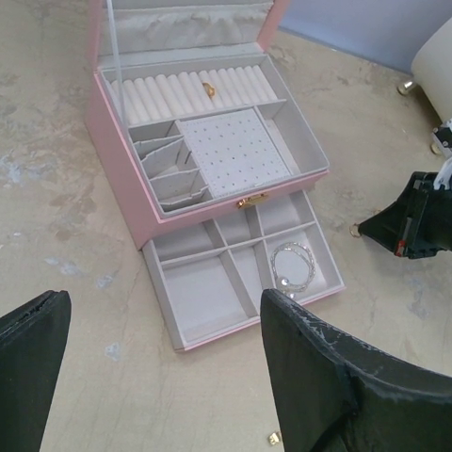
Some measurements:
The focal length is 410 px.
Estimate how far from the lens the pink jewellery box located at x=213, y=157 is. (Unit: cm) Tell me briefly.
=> Approximately 42.2 cm.
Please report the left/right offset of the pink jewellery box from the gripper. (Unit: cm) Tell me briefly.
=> My estimate is 3.7 cm to the right.
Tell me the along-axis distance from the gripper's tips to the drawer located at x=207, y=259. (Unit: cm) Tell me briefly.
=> Roughly 19.9 cm.
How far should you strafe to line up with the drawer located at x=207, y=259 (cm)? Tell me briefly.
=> Close to 3.3 cm to the right.
